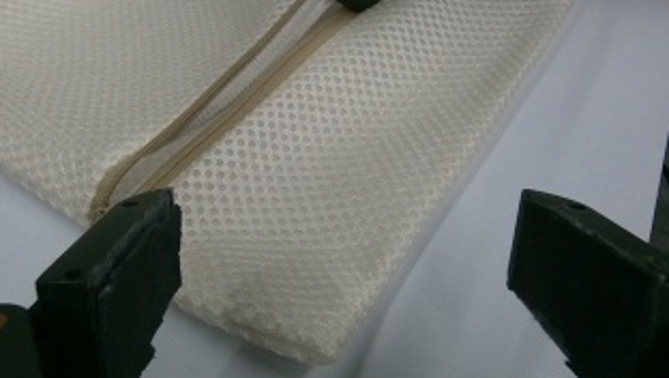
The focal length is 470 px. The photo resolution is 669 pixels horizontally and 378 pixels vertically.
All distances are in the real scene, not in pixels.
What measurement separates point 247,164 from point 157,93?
50 mm

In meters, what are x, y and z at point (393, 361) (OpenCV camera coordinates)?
(0.016, 0.048, 0.130)

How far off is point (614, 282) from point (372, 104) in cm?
11.2

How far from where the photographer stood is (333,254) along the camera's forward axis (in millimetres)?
139

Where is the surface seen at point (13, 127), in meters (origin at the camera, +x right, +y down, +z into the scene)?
(-0.114, -0.022, 0.157)

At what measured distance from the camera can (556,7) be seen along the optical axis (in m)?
0.211

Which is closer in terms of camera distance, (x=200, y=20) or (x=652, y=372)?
(x=652, y=372)

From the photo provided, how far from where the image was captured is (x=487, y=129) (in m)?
0.175

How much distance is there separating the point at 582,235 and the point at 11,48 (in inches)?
8.20

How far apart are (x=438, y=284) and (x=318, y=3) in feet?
0.418

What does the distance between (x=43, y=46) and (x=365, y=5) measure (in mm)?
132

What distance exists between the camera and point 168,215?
0.091 meters

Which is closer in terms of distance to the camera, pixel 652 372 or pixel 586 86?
pixel 652 372

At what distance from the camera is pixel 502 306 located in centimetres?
14.1

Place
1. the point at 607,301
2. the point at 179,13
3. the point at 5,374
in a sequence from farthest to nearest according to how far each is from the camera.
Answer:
the point at 179,13 > the point at 607,301 > the point at 5,374

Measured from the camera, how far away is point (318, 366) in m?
0.126

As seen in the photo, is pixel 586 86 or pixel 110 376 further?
pixel 586 86

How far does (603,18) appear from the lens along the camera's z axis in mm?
220

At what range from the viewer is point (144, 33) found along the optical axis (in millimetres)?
190

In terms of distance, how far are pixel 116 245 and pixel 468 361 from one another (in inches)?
3.96

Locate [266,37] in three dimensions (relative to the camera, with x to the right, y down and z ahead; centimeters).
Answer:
(-2.8, -6.2, 18.9)

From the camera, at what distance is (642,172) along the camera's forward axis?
173mm

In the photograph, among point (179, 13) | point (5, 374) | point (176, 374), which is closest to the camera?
point (5, 374)
